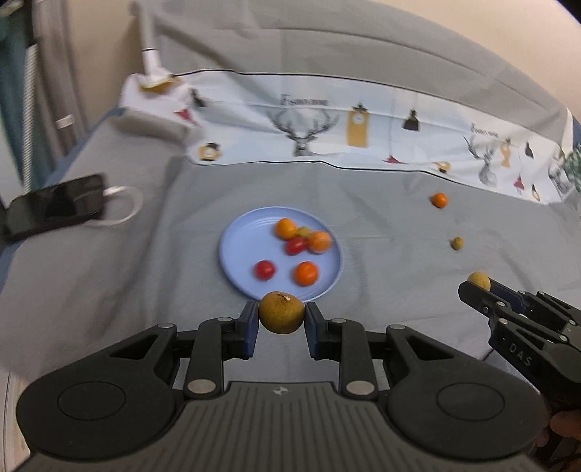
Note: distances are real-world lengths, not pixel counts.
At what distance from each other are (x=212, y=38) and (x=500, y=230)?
87.2cm

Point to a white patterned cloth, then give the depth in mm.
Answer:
[363, 127], 666 mm

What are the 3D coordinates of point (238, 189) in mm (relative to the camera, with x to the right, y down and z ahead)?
(-90, -109, 532)

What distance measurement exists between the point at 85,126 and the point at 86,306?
88.1 centimetres

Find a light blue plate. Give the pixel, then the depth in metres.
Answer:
(240, 240), 0.445 metres

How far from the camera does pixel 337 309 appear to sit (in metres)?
0.393

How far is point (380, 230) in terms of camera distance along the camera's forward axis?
0.510 metres

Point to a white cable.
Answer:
(114, 190)

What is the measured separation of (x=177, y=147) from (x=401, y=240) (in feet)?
1.518

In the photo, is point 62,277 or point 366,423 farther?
point 62,277

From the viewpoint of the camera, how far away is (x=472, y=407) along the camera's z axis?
4.4 cm

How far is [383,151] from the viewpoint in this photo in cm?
67.7

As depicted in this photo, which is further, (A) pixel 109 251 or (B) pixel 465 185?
(B) pixel 465 185

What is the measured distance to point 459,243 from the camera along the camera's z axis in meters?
0.494

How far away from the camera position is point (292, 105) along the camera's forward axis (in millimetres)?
617

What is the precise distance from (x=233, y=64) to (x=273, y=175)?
0.295 metres

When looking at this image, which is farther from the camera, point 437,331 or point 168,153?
point 168,153

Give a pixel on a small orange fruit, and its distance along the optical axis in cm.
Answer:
[439, 200], 56.5 cm

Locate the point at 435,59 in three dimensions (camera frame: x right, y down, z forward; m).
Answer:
(0.424, -0.512, 0.532)

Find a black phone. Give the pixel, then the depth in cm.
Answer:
(55, 207), 23.9 cm

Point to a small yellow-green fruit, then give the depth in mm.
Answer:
(458, 242), 495 mm

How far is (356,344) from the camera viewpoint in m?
0.084

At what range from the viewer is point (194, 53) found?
0.505m
